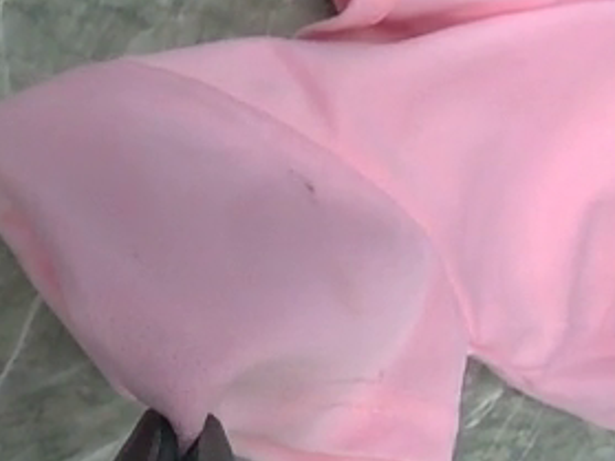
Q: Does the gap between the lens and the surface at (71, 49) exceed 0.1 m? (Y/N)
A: Y.
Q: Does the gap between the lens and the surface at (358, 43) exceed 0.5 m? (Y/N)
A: N.
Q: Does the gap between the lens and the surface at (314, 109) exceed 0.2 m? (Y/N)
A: Y.
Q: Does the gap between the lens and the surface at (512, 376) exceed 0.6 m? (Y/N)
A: N.
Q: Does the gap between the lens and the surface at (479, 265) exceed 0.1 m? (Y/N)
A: Y.
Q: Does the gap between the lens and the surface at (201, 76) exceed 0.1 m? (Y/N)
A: Y.
